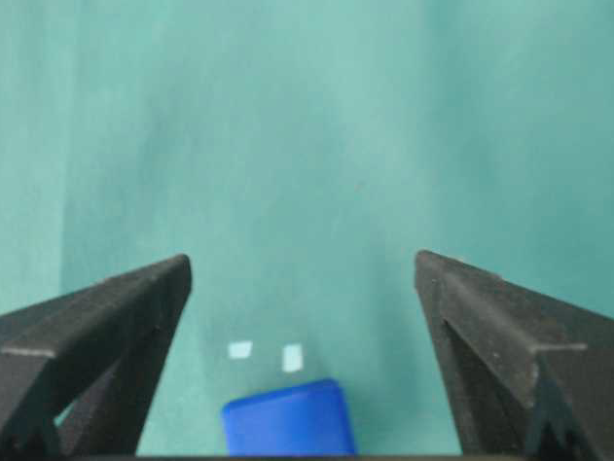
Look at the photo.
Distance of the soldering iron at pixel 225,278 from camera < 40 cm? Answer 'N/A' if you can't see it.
N/A

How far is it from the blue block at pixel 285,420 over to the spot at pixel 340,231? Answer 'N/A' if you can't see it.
7.7 cm.

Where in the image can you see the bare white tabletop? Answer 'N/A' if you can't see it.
N/A

